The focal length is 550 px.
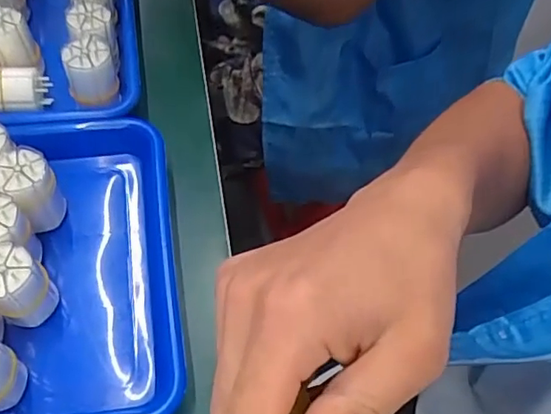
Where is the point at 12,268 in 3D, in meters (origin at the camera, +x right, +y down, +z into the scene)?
(-0.166, 0.039, 0.326)

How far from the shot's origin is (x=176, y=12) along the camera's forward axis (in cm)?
58.6

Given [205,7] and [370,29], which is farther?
[205,7]

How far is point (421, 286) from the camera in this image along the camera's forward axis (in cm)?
19.7

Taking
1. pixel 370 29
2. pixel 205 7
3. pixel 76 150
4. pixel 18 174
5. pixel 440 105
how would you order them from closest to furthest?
pixel 18 174 → pixel 76 150 → pixel 370 29 → pixel 440 105 → pixel 205 7

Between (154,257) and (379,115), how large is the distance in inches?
17.60

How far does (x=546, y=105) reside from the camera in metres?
0.349

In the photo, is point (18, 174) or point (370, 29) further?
point (370, 29)

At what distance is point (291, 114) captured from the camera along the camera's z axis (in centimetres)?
76.3

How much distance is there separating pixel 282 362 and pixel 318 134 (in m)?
0.628

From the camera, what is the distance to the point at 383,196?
0.232 metres

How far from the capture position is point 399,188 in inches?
9.36

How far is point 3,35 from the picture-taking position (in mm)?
442

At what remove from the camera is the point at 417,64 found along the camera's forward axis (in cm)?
70.3

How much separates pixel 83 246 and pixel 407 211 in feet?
0.895

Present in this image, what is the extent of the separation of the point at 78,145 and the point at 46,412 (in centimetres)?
21.5

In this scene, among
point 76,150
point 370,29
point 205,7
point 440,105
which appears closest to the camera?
point 76,150

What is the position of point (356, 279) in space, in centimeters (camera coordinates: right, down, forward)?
(2.7, 2.6, 19.0)

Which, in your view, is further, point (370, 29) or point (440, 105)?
point (440, 105)

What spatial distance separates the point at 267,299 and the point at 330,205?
834mm

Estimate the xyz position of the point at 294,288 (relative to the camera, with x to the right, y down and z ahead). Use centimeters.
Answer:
(0.6, 2.8, 18.3)

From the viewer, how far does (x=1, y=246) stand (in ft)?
1.094

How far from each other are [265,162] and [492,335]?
0.526 meters
